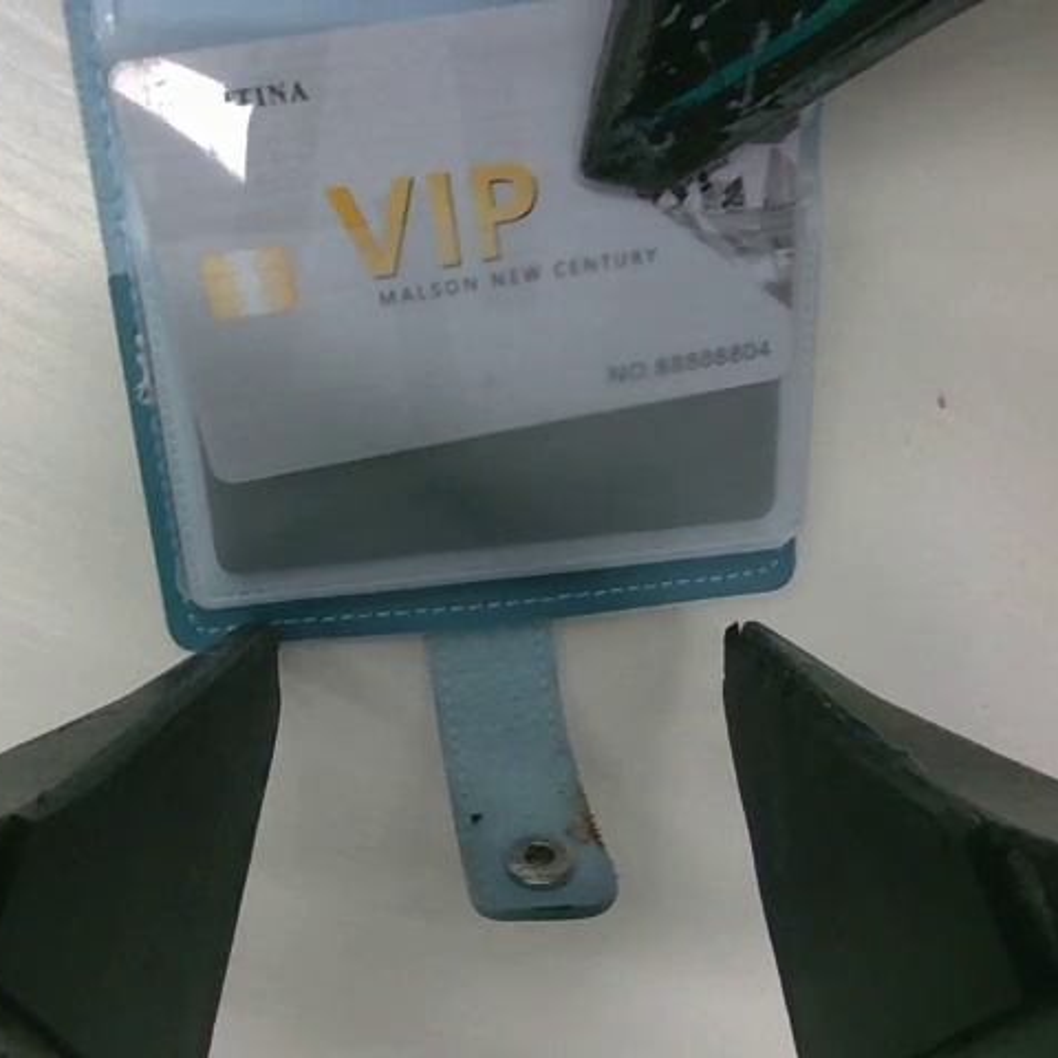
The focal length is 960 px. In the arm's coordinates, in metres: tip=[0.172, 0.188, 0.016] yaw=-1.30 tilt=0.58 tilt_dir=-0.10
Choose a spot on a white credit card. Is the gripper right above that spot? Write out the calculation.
White credit card: at (413, 296)
Spot straight below the gripper: (490, 623)
Offset right in the picture ≈ -0.011 m
Offset up in the picture ≈ 0.053 m
Picture right, in the arm's axes = (cos(yaw), sin(yaw)) = (cos(-1.30), sin(-1.30)) = (0.267, -0.964)
Picture up, in the arm's axes = (-sin(yaw), cos(yaw)) = (0.964, 0.267)
Move = offset right × picture right + offset up × picture up = -0.011 × (0.267, -0.964) + 0.053 × (0.964, 0.267) = (0.048, 0.025) m
Goal = tip + move = (0.172, 0.188) + (0.048, 0.025) = (0.220, 0.213) m
Distance to move = √(0.048² + 0.025²) = 0.054 m
Lined up (within 0.02 m)? 0.054 ≥ 0.02, so no
